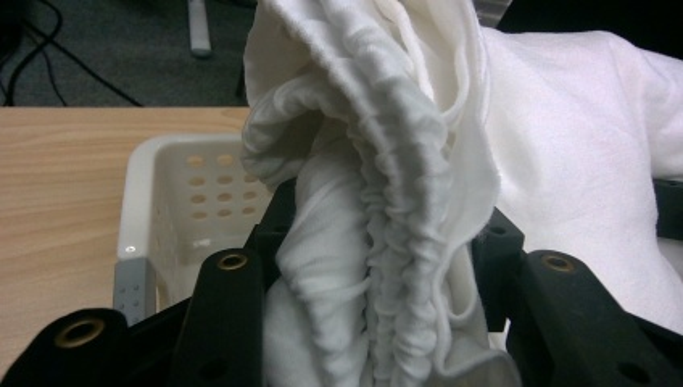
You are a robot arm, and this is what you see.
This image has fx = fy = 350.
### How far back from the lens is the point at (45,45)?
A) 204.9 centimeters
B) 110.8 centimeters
B

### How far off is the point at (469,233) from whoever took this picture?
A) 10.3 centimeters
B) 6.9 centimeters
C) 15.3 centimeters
B

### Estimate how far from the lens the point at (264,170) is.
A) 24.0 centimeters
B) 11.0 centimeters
B

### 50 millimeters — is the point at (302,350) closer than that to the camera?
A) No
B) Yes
A

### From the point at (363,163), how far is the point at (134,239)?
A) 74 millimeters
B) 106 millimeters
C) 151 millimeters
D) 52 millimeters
B

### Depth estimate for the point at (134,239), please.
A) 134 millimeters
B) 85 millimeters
A

